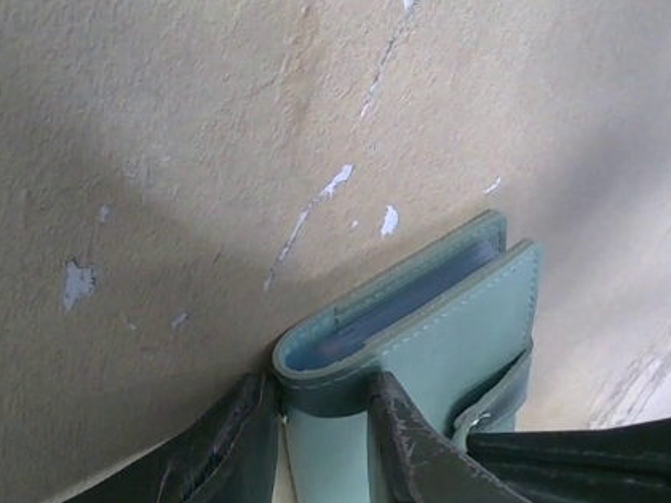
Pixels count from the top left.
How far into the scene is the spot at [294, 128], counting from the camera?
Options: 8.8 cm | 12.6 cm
12.6 cm

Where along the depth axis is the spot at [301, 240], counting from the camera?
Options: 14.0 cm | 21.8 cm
14.0 cm

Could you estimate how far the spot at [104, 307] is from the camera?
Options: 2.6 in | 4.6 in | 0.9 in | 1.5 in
4.6 in

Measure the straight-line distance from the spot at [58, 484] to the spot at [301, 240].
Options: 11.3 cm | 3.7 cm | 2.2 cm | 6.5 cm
6.5 cm

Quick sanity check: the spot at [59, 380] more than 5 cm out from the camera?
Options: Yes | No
Yes

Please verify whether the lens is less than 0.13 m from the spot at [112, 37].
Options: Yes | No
Yes

